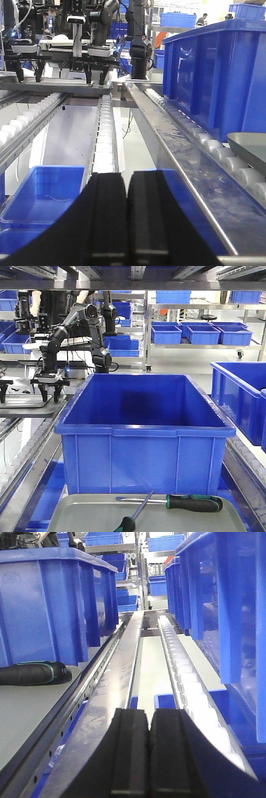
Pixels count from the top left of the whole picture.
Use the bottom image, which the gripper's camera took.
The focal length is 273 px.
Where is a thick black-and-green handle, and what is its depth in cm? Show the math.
Pixel: (25, 674)
Edges: (25, 662), (26, 686)
Size in pixels = sqrt((26 - 25)^2 + (686 - 662)^2) = 24 px
Physical size ≈ 3.1 cm
Depth = focal length * physical size / size in pixels = 273 * 3.1 / 24 = 35.3 cm
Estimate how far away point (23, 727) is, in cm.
24.8
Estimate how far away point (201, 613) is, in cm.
43.6
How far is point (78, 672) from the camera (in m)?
0.37
